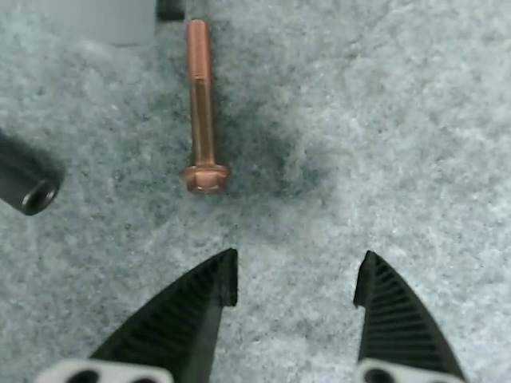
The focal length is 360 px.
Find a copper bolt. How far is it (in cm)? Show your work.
Position in the image: (201, 112)
Opposite edges: (205, 21), (205, 192)
Span in the image = 192 − 21 = 171 px
True span ≈ 7.3 cm
Distance = focal length × true span ÷ span in the image = 360 × 7.3 ÷ 171 = 15.4 cm
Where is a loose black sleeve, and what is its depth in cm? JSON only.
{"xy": [25, 186], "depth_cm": 13.2}
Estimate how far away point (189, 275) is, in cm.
11.1
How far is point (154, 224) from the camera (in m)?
0.151
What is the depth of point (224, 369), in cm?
15.0
